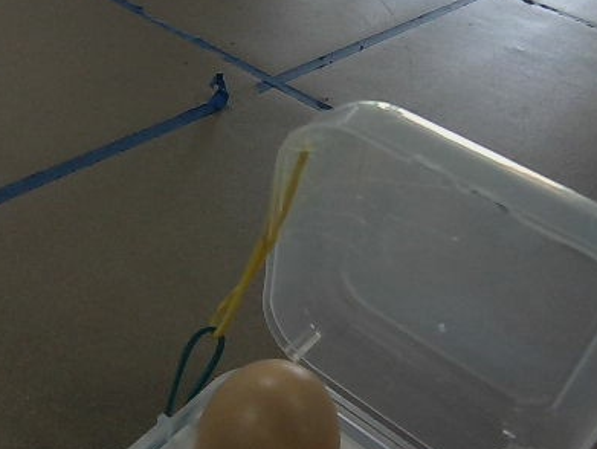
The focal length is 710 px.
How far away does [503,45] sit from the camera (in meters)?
0.641

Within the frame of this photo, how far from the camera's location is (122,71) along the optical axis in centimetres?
46.5

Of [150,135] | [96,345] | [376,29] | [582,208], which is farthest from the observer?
[376,29]

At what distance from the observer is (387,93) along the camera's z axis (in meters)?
0.514

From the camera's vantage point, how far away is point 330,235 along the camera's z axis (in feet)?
0.695

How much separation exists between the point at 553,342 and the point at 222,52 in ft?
1.235

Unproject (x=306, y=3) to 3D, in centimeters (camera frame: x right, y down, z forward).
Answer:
(0.7, -19.7, 62.7)

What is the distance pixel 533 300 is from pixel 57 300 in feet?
0.635

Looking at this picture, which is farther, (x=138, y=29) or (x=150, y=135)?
(x=138, y=29)

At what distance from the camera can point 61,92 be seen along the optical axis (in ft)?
1.408

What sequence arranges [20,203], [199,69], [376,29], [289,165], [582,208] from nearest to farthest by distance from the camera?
[582,208] → [289,165] → [20,203] → [199,69] → [376,29]

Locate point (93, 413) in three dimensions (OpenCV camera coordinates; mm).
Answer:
(-73, 68, 257)

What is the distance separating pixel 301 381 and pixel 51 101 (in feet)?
0.927

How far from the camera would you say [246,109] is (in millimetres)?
455

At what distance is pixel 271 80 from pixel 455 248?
0.321 m

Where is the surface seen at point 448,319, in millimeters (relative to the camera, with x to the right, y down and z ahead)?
(45, 29, 216)

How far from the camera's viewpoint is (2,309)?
287 millimetres

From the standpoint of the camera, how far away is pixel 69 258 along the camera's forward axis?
0.317 metres

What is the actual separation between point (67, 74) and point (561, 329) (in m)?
0.356

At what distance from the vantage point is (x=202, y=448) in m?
0.198

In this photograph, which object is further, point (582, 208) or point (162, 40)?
point (162, 40)

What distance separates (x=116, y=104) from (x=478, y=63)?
0.315m

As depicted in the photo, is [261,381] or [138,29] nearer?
[261,381]
